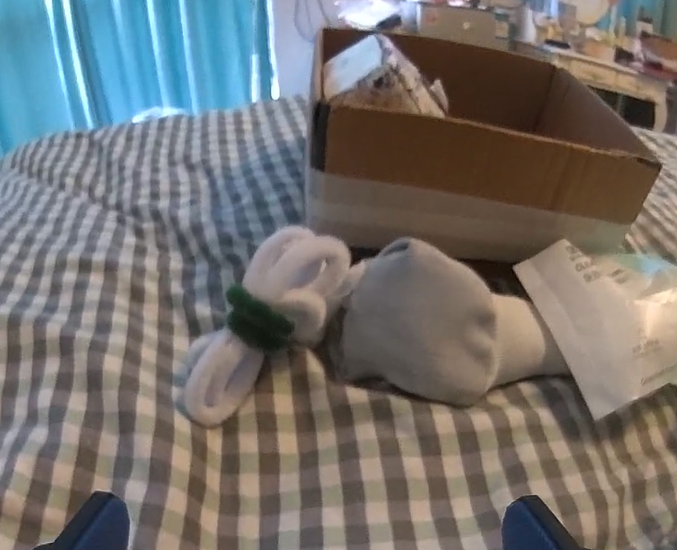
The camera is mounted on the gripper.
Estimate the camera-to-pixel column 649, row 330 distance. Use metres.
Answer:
0.195 m.
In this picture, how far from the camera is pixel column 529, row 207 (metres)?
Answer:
0.248 m.
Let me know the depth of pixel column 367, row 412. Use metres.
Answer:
0.204 m.
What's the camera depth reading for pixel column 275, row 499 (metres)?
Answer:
0.175 m.
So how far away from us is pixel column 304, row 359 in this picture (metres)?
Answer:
0.225 m.
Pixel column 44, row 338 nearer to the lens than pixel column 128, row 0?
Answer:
Yep.
